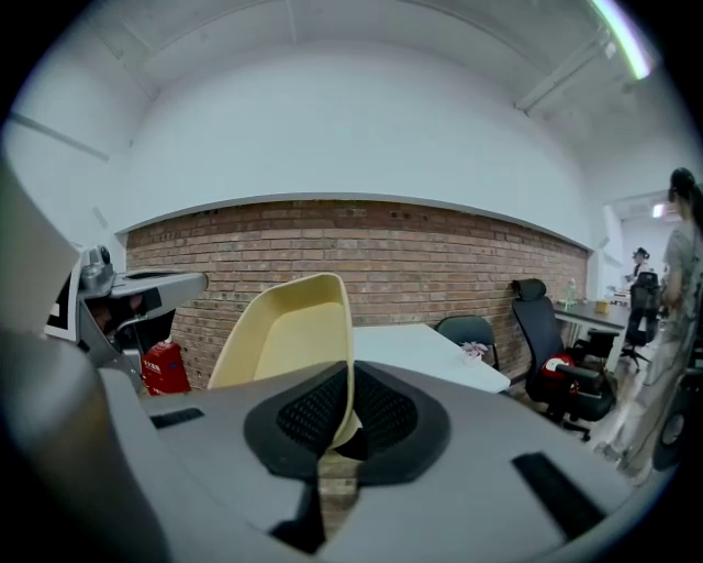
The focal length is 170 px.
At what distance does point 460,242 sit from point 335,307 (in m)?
1.04

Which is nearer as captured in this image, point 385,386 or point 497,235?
point 385,386

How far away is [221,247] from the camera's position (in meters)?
0.83

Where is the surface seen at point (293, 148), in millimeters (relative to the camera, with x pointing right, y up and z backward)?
(-291, 661, -684)

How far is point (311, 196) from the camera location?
29.51 inches

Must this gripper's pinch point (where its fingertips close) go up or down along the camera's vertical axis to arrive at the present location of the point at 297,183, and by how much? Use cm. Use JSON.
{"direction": "up", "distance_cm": 51.1}

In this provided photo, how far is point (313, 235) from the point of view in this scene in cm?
85.7

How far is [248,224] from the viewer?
0.83 m

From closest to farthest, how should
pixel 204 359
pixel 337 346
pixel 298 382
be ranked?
pixel 298 382 < pixel 337 346 < pixel 204 359

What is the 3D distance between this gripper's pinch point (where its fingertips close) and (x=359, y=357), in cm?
52.4

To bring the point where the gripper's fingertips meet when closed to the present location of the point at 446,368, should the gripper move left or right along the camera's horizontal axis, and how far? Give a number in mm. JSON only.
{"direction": "right", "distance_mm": 317}

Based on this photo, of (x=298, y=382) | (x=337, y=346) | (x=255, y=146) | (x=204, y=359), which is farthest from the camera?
(x=204, y=359)

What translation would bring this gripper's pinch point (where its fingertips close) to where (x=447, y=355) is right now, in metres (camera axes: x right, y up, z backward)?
(0.368, -0.232, -0.434)

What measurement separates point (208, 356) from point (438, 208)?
5.861 ft

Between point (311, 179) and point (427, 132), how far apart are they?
73.3 cm

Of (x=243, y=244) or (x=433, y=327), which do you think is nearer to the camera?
(x=243, y=244)

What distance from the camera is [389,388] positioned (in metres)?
0.07

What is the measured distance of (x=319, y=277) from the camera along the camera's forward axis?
180 mm

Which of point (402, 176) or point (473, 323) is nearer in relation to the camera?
point (402, 176)

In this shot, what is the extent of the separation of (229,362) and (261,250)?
84.7 cm

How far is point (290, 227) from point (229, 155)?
557mm

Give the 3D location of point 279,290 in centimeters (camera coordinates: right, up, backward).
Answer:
(-8.4, -1.3, -18.4)

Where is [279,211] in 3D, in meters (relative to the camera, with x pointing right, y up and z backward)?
(-0.397, 0.377, -0.835)

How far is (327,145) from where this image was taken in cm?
69.4

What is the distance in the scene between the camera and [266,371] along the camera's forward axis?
144 mm

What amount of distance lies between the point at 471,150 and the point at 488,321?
1.14 m

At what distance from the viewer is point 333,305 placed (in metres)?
0.18
